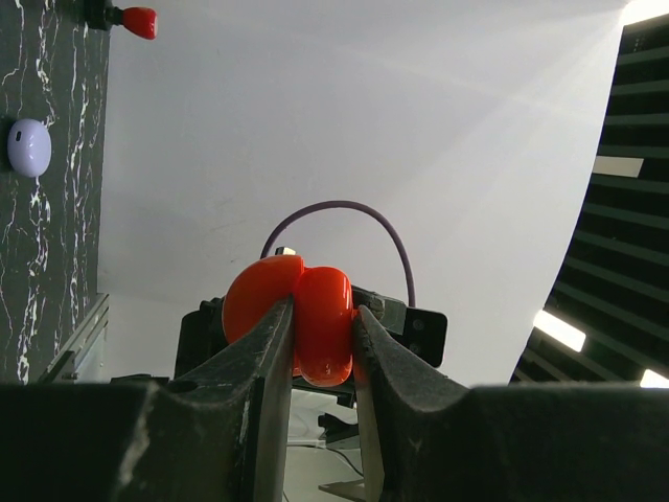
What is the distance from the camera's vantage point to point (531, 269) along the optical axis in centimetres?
91.8

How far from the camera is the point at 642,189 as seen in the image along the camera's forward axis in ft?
6.391

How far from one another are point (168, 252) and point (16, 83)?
426 millimetres

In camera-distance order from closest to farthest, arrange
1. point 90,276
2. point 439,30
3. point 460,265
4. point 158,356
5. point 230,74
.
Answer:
point 90,276, point 230,74, point 439,30, point 158,356, point 460,265

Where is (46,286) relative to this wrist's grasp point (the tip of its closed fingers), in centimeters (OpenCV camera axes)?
(-31.6, 1.7, 30.9)

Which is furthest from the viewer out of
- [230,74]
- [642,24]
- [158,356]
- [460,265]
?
[642,24]

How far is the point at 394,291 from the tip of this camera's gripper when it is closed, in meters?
0.727

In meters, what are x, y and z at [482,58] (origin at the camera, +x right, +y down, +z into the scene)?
(0.292, -0.368, 0.763)

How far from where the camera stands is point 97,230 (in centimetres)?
65.1

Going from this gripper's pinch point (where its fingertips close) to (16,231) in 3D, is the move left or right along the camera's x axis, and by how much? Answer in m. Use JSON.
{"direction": "left", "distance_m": 0.283}

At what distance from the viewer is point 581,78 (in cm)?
81.5

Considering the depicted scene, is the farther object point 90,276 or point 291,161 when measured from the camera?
point 291,161

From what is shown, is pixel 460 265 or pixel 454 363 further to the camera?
pixel 454 363

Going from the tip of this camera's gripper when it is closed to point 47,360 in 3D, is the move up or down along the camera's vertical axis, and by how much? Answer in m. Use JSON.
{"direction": "down", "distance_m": 0.110}

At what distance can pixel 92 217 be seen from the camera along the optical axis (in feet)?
1.999

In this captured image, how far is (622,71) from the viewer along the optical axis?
210.3 cm

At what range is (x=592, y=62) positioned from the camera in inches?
31.99

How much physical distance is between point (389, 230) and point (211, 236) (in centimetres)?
33.9

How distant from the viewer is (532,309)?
0.954m

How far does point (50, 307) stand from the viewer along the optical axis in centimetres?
48.2

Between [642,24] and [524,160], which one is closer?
[524,160]

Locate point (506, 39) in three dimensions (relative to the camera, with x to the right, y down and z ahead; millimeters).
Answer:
(338, -404, 764)

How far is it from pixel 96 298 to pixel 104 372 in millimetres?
174

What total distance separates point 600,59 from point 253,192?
2.438 ft

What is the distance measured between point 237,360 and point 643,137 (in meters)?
2.510

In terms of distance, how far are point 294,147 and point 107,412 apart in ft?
2.407

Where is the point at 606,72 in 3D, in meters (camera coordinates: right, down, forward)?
(0.570, -0.369, 0.825)
